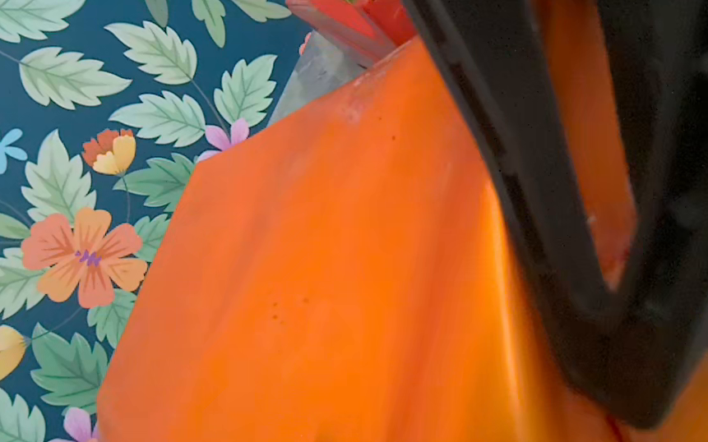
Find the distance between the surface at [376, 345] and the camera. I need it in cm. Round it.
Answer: 11
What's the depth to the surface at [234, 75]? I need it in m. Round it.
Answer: 0.57
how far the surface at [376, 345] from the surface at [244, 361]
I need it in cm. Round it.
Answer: 6
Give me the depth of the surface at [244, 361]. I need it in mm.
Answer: 153
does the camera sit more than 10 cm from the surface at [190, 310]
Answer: Yep
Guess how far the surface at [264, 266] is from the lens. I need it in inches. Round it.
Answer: 7
